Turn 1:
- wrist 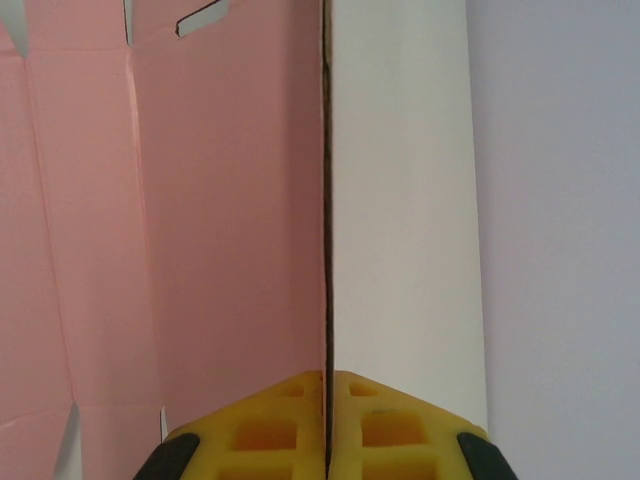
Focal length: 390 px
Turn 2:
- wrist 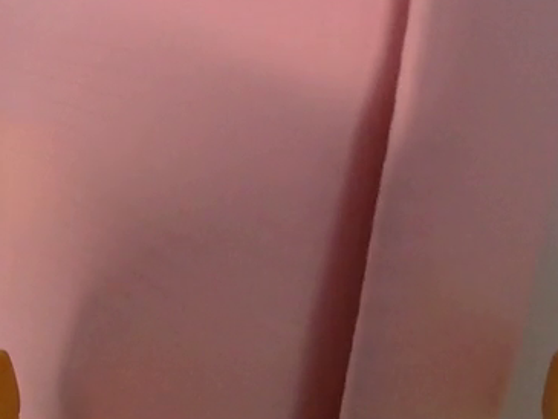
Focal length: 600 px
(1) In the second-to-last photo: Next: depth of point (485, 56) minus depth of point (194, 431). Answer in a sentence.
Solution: The depth of point (485, 56) minus the depth of point (194, 431) comes out to 0.458 metres.
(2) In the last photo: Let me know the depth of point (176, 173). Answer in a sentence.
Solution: In camera coordinates, point (176, 173) has a depth of 0.092 metres.
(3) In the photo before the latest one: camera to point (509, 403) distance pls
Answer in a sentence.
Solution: Point (509, 403) appears at a camera distance of 0.516 metres.
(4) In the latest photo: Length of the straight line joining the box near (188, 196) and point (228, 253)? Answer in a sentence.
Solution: The straight-line distance between the box near (188, 196) and point (228, 253) is 0.012 metres.
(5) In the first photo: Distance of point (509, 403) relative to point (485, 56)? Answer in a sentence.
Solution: The Euclidean distance from point (485, 56) to point (509, 403) measures 0.467 metres.
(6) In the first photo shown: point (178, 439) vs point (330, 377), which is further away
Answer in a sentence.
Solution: Checking point (178, 439) against point (330, 377), the farther from the camera turns out to be point (330, 377).
